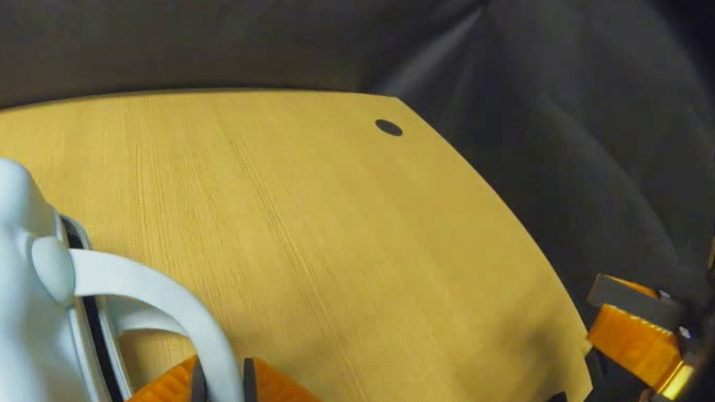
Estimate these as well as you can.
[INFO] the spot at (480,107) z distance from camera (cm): 73.5
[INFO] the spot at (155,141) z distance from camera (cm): 37.6
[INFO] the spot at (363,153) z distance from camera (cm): 53.9
